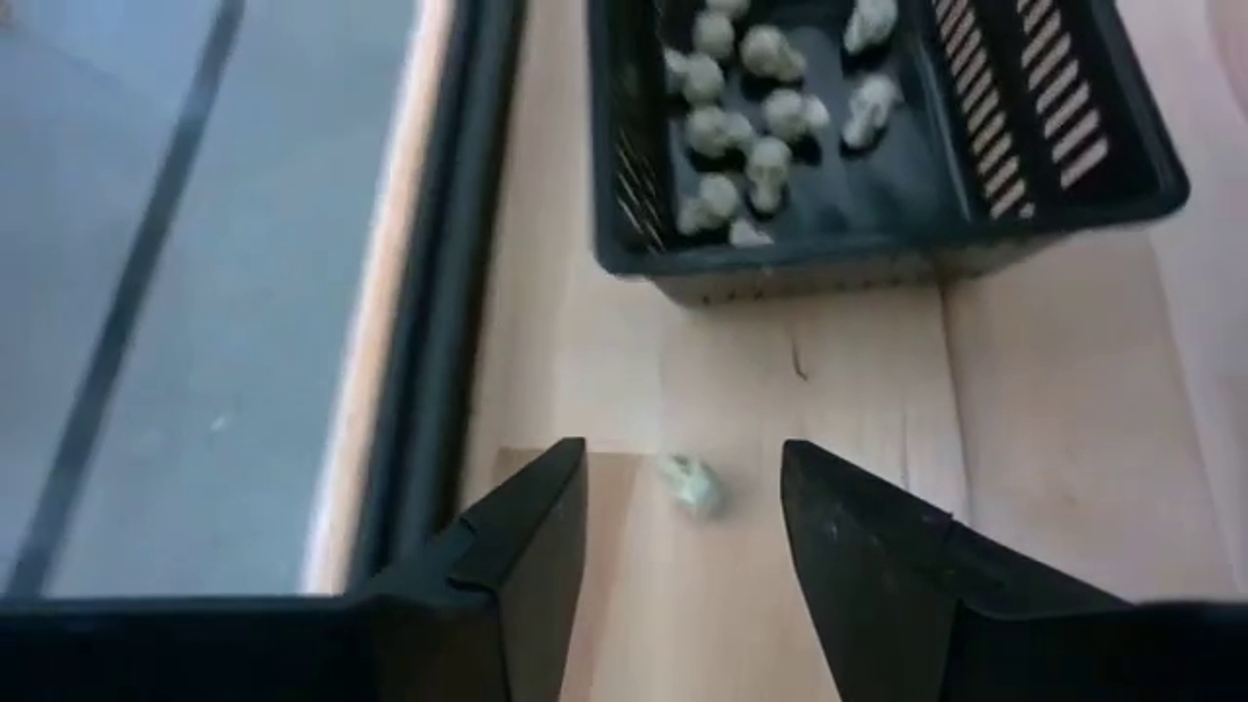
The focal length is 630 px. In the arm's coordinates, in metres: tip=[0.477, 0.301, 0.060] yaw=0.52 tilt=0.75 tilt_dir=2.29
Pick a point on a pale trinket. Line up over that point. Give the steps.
Pale trinket: pixel (687, 484)
Where the gripper would land: (710, 511)
Error right in the picture: about -0.005 m
Error up in the picture: about 0.006 m
Picture right, in the arm's axes = (cos(yaw), sin(yaw)) = (cos(0.52), sin(0.52)) = (0.868, 0.497)
Picture up, in the arm's axes = (-sin(yaw), cos(yaw)) = (-0.497, 0.868)
Move = error right * picture right + error up * picture up = -0.005 * (0.868, 0.497) + 0.006 * (-0.497, 0.868) = (-0.007, 0.003) m
Target = tip + move = (0.477, 0.301) + (-0.007, 0.003) = (0.470, 0.304) m
Length of the move = sqrt((-0.007)^2 + 0.003^2) = 0.008 m
Lined up before the move (within 0.02 m)? 0.008 < 0.02, so yes
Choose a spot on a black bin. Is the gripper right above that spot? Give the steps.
Black bin: pixel (1092, 186)
Where the gripper would land: (710, 511)
Error right in the picture: about 0.087 m
Error up in the picture: about 0.060 m
Picture right, in the arm's axes = (cos(yaw), sin(yaw)) = (cos(0.52), sin(0.52)) = (0.868, 0.497)
Picture up, in the arm's axes = (-sin(yaw), cos(yaw)) = (-0.497, 0.868)
Move = error right * picture right + error up * picture up = 0.087 * (0.868, 0.497) + 0.060 * (-0.497, 0.868) = (0.046, 0.095) m
Target = tip + move = (0.477, 0.301) + (0.046, 0.095) = (0.523, 0.396) m
Length of the move = sqrt(0.046^2 + 0.095^2) = 0.106 m
Lined up (within 0.02 m)? 0.106 >= 0.02, so no
